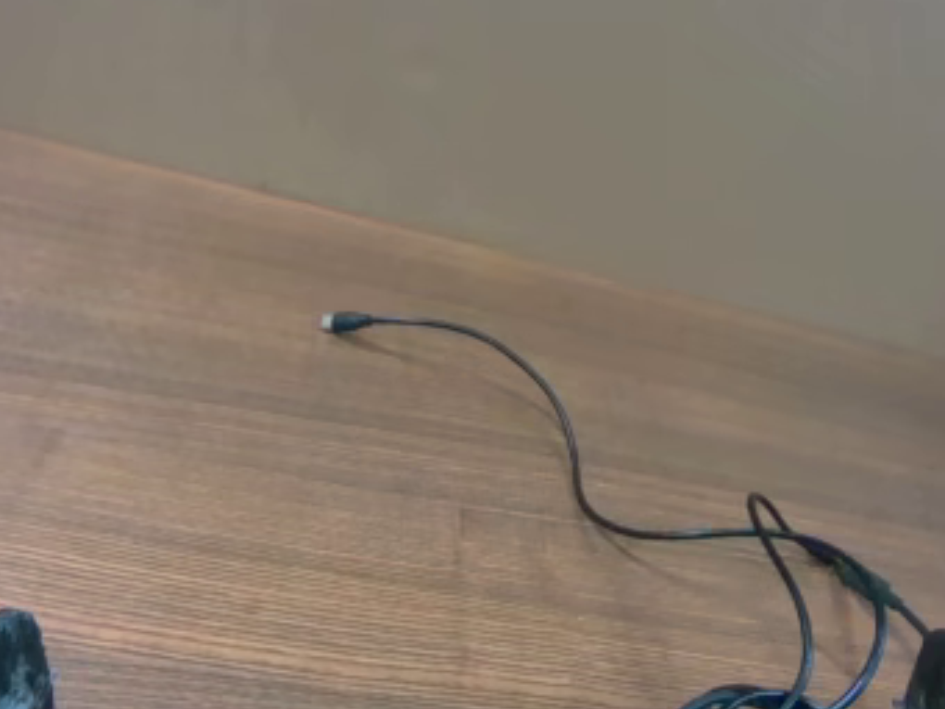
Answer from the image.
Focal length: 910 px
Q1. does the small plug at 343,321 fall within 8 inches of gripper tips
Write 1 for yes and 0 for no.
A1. 0

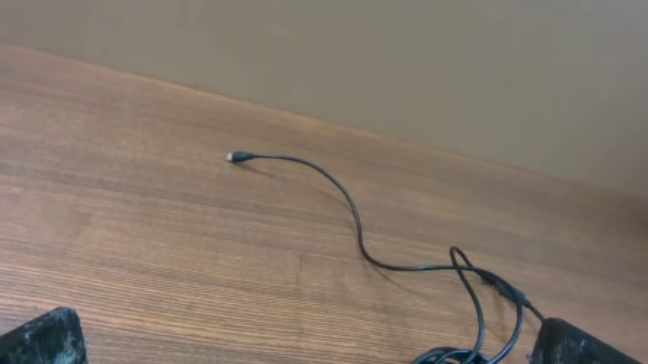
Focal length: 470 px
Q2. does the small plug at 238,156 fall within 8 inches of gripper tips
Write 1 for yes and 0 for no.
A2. 0

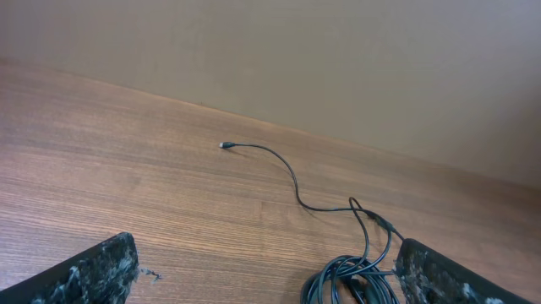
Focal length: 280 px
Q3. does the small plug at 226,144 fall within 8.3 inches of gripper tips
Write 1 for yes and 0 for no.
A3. 0

